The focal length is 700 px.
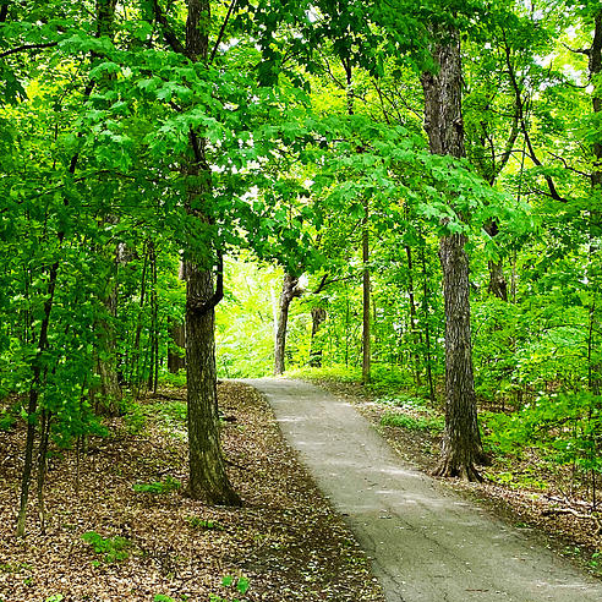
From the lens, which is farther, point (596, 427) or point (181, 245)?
point (596, 427)

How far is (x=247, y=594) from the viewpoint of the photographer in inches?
254

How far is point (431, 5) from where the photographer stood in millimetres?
5880

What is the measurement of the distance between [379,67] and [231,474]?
7.67 metres

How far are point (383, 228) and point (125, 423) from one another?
333 inches

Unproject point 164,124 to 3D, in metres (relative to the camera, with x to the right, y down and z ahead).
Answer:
(-0.80, -1.05, 4.12)

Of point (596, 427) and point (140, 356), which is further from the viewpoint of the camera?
point (140, 356)

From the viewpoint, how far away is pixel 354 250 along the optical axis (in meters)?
21.2

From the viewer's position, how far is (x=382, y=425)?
16.5 meters

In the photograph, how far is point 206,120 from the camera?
4.06 meters

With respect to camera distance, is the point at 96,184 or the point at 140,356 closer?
the point at 96,184

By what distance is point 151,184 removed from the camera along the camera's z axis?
5.93 meters

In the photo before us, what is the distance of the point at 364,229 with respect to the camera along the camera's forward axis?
681 inches

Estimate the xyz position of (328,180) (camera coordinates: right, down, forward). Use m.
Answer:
(0.20, -0.87, 4.92)

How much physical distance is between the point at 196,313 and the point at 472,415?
18.0 feet

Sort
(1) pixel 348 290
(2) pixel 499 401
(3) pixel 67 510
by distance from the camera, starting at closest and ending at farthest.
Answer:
(3) pixel 67 510, (2) pixel 499 401, (1) pixel 348 290

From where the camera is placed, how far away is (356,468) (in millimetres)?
12357

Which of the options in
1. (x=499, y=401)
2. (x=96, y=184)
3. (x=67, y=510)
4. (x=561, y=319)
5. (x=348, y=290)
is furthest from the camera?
(x=348, y=290)

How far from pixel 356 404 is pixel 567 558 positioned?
11.8 m

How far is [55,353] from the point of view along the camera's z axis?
6762 mm

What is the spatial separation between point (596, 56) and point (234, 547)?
9.77m

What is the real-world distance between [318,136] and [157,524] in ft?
16.4

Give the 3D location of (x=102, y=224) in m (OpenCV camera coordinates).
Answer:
(-1.91, -0.77, 6.98)
